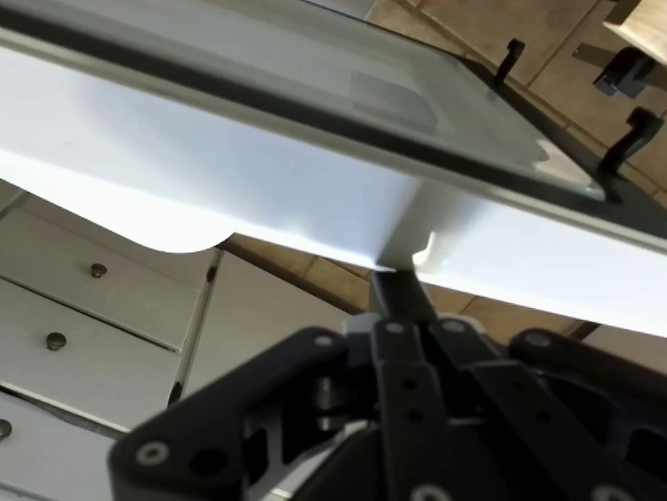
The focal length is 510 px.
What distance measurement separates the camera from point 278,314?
1184 millimetres

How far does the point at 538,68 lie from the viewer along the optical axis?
1.132m

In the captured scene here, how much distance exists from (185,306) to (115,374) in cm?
23.7

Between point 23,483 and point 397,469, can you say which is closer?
point 397,469

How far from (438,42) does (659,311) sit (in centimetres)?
102.3

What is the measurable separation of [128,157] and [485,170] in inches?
4.21

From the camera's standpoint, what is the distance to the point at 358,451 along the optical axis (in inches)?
3.47

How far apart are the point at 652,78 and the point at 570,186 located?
1.260 ft

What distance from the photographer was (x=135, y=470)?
79 mm

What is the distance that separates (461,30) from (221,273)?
741mm

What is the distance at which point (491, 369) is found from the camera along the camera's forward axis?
104 mm

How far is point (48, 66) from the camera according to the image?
0.124m

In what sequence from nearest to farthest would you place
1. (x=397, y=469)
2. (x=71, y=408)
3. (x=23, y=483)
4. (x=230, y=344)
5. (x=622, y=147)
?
(x=397, y=469) < (x=622, y=147) < (x=23, y=483) < (x=71, y=408) < (x=230, y=344)

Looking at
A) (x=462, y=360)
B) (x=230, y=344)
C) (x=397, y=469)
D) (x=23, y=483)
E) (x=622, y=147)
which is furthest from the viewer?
(x=230, y=344)

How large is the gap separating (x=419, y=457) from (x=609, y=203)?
0.471 ft

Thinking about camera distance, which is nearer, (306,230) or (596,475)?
(596,475)

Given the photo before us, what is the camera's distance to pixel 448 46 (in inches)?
43.34

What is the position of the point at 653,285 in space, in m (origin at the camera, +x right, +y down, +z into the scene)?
(0.106, 0.012, 0.178)

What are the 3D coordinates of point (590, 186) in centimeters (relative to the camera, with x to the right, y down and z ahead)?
(9.4, -2.4, 19.4)

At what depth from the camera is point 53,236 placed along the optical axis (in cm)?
97.3

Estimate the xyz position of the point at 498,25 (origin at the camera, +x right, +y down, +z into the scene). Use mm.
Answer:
(338, -465, 1082)

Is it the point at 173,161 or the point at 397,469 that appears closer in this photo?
the point at 397,469

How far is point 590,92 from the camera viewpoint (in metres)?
1.160
